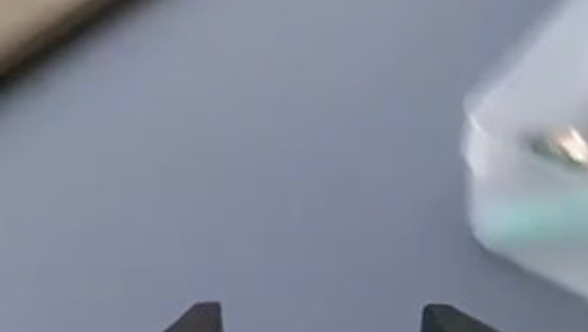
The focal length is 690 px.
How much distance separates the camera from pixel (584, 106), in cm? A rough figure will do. Seen from the camera, pixel (584, 106) lies at a depth of 38 centimetres.
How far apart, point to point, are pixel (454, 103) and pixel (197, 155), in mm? The vector from pixel (454, 103) to pixel (197, 155) has a length of 144 millimetres.
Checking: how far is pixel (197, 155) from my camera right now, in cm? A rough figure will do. In camera coordinates, pixel (197, 155) has a depth of 37 centimetres.
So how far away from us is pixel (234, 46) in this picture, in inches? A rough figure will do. Pixel (234, 46) is at a depth of 18 inches.
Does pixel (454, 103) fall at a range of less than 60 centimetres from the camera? yes
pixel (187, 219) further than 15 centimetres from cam yes
